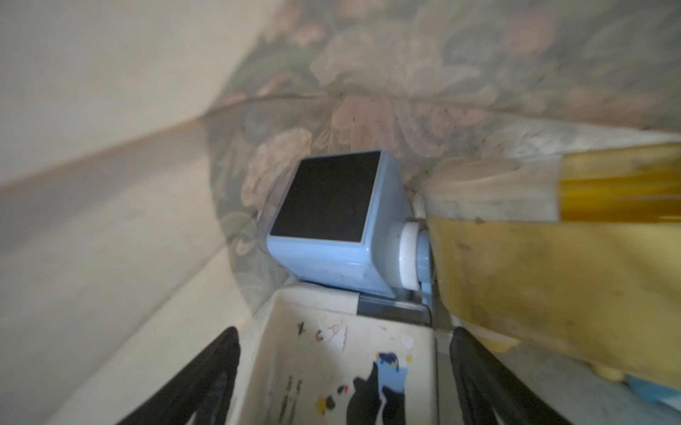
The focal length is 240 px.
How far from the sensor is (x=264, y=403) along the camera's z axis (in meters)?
0.08

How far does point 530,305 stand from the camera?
0.269ft

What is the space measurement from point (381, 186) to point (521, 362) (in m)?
0.11

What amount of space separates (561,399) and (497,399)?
2.82 inches

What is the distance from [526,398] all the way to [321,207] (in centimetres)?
7.9

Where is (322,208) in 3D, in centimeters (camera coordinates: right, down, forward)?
(-0.7, 0.0, 9.4)

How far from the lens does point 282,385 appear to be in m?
0.09

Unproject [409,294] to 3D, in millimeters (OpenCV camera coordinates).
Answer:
(29, 34, 101)

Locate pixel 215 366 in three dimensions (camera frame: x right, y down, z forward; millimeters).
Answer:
(-42, 49, 79)

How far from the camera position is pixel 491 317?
0.09m

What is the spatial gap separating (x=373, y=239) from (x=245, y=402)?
70 mm

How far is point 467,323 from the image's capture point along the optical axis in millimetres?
97

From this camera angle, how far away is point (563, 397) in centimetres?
10.6

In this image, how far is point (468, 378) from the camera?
3.27 inches

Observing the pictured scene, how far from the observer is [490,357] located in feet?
0.25

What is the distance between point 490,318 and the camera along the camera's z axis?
90 mm
